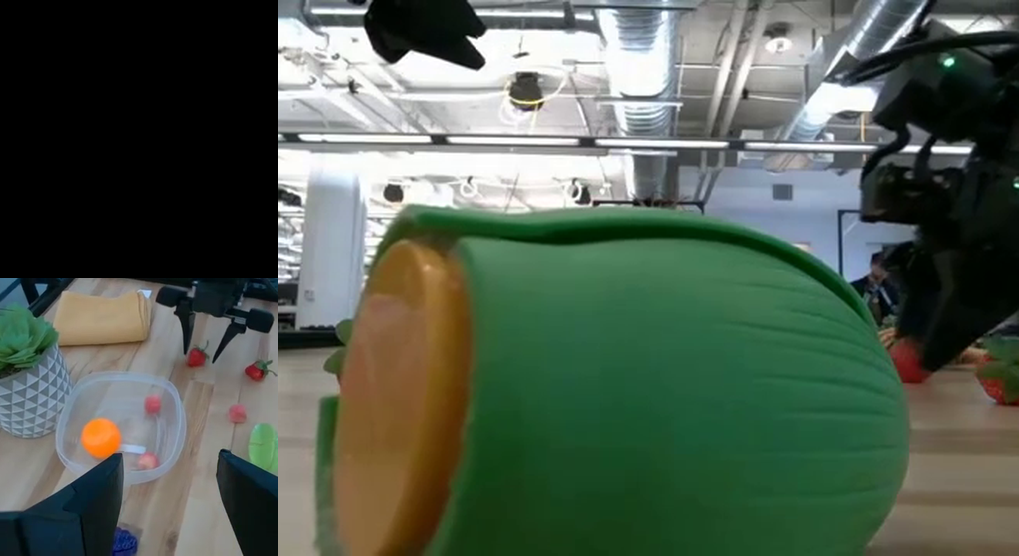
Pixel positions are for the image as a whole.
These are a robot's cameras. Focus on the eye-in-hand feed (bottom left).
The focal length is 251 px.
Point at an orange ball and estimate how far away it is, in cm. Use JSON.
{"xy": [100, 437], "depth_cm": 32.9}
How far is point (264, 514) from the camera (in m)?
0.07
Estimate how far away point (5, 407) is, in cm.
31.5
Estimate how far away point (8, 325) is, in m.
0.29
